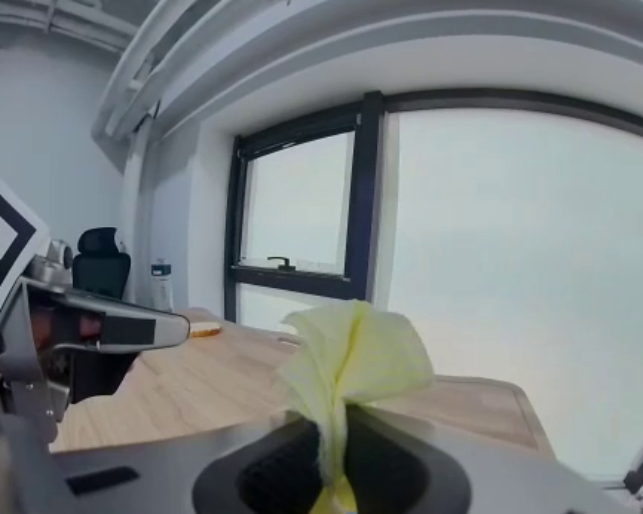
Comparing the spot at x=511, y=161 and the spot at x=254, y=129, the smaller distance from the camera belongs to the spot at x=511, y=161.
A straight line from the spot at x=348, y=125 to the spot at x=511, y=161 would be 71.3cm long.
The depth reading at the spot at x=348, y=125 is 99.8cm.
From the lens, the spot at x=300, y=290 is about 111.5cm away.
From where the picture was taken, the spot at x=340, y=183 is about 107.4cm away.
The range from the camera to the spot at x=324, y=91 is 93.6cm.
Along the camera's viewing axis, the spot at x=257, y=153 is 133.0cm out.
